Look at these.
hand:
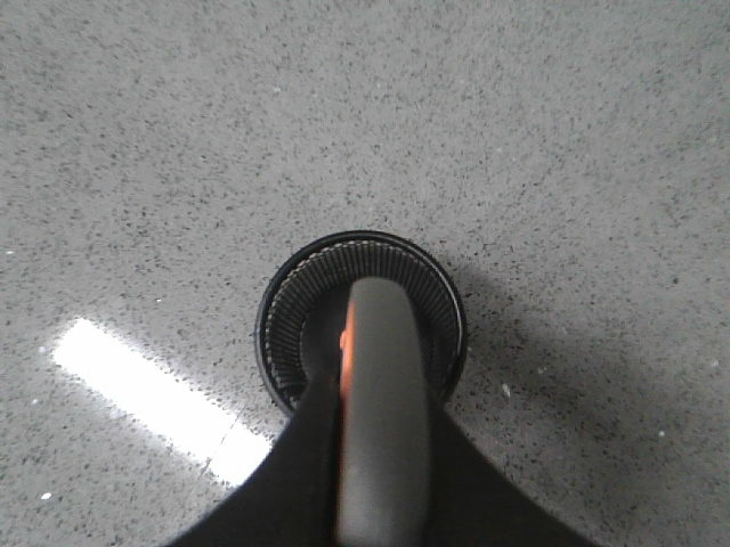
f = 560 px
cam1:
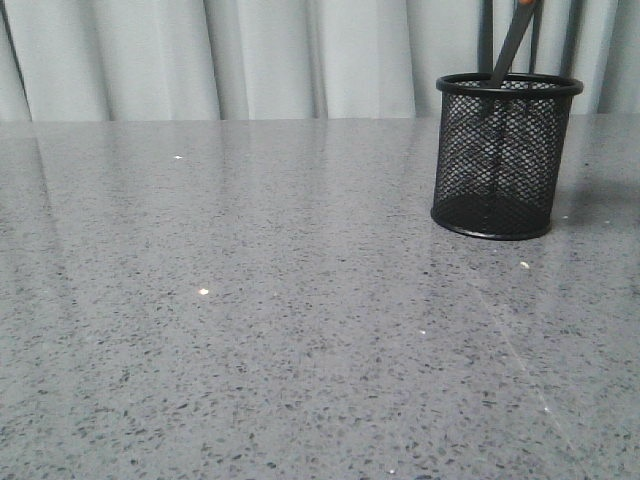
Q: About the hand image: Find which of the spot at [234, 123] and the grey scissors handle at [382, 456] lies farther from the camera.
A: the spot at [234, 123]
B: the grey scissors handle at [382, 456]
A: A
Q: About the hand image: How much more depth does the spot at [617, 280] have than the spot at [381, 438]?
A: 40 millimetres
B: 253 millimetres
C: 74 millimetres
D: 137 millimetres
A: B
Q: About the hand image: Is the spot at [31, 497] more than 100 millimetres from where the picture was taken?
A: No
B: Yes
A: B
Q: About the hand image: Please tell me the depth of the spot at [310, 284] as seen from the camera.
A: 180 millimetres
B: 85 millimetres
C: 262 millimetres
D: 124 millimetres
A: C
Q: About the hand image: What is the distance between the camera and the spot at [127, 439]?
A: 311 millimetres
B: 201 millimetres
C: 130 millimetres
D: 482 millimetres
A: A
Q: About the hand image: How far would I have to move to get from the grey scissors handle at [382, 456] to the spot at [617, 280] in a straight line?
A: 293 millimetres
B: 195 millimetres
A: A
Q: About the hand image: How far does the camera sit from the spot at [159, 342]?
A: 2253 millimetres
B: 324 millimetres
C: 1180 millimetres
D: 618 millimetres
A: B
